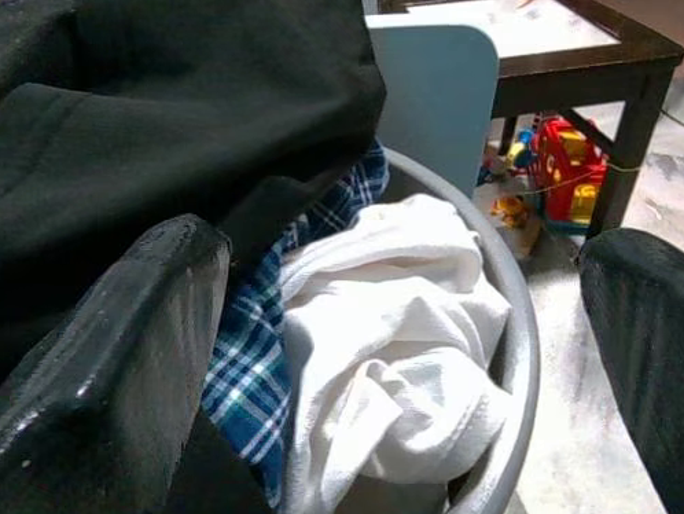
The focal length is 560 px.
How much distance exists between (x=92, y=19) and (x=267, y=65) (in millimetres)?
74

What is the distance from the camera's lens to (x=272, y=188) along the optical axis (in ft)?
0.62

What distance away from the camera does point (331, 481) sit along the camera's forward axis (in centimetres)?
15.9

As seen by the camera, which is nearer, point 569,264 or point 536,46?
point 536,46

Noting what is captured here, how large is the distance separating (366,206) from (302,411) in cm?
11.6

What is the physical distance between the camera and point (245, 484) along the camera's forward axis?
145 millimetres

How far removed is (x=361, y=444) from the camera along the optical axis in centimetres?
16.4

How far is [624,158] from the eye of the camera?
88.1 centimetres

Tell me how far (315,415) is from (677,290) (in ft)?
0.37

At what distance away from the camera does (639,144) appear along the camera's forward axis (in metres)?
0.86

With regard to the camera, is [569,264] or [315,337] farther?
[569,264]

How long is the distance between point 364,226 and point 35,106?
0.12 meters

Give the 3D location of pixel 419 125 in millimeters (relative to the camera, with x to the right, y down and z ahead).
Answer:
(59, -99, 416)

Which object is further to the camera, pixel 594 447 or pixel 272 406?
pixel 594 447

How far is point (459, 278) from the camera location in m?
0.22

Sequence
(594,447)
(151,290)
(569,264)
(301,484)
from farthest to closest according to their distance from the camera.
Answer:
(569,264) → (594,447) → (301,484) → (151,290)

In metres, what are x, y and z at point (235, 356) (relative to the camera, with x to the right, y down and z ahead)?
(-0.031, 0.029, 0.165)

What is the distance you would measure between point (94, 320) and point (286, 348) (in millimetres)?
110

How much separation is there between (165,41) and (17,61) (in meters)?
0.06

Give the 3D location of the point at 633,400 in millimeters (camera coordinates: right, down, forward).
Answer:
(45, 22, 85)

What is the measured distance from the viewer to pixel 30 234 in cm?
14.9

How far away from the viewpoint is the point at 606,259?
0.09m

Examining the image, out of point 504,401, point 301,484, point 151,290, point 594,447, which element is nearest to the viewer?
point 151,290
